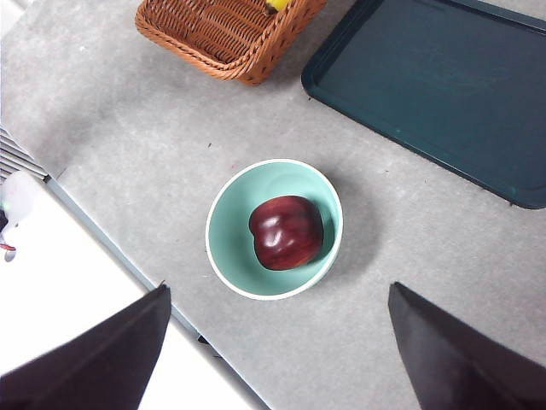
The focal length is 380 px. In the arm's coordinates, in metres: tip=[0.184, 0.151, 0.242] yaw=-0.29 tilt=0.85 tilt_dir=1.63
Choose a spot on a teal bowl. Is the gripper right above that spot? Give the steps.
Teal bowl: pixel (266, 179)
Going straight down, the gripper lands at: (375, 344)
Error right in the picture ≈ -0.078 m
Error up in the picture ≈ 0.139 m
Picture right, in the arm's axes = (cos(yaw), sin(yaw)) = (cos(-0.29), sin(-0.29)) = (0.958, -0.286)
Picture up, in the arm's axes = (-sin(yaw), cos(yaw)) = (0.286, 0.958)
Move = error right × picture right + error up × picture up = -0.078 × (0.958, -0.286) + 0.139 × (0.286, 0.958) = (-0.035, 0.155) m
Target = tip + move = (0.184, 0.151) + (-0.035, 0.155) = (0.149, 0.306) m
Length of the move = √((-0.035)² + 0.155²) = 0.159 m
Lined up (within 0.02 m)? 0.159 ≥ 0.02, so no
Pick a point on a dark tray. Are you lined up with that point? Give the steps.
Dark tray: pixel (444, 76)
Going straight down, the gripper lands at: (375, 344)
Error right in the picture ≈ 0.088 m
Error up in the picture ≈ 0.238 m
Picture right, in the arm's axes = (cos(yaw), sin(yaw)) = (cos(-0.29), sin(-0.29)) = (0.958, -0.286)
Picture up, in the arm's axes = (-sin(yaw), cos(yaw)) = (0.286, 0.958)
Move = error right × picture right + error up × picture up = 0.088 × (0.958, -0.286) + 0.238 × (0.286, 0.958) = (0.152, 0.203) m
Target = tip + move = (0.184, 0.151) + (0.152, 0.203) = (0.336, 0.354) m
Length of the move = √(0.152² + 0.203²) = 0.254 m
Lined up (within 0.02 m)? 0.254 ≥ 0.02, so no
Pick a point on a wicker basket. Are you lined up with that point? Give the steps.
Wicker basket: pixel (226, 38)
Going straight down, the gripper lands at: (375, 344)
Error right in the picture ≈ -0.144 m
Error up in the picture ≈ 0.353 m
Picture right, in the arm's axes = (cos(yaw), sin(yaw)) = (cos(-0.29), sin(-0.29)) = (0.958, -0.286)
Picture up, in the arm's axes = (-sin(yaw), cos(yaw)) = (0.286, 0.958)
Move = error right × picture right + error up × picture up = -0.144 × (0.958, -0.286) + 0.353 × (0.286, 0.958) = (-0.037, 0.379) m
Target = tip + move = (0.184, 0.151) + (-0.037, 0.379) = (0.147, 0.530) m
Length of the move = √((-0.037)² + 0.379²) = 0.381 m
Lined up (within 0.02 m)? 0.381 ≥ 0.02, so no
